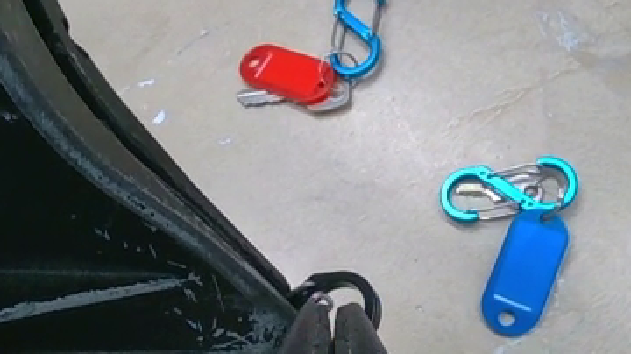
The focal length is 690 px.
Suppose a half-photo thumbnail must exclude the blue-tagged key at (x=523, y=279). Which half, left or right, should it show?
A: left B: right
A
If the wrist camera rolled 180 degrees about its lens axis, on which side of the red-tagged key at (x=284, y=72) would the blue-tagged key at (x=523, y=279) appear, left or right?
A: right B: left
B
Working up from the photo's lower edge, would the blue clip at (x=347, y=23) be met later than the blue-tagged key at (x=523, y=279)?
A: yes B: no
A
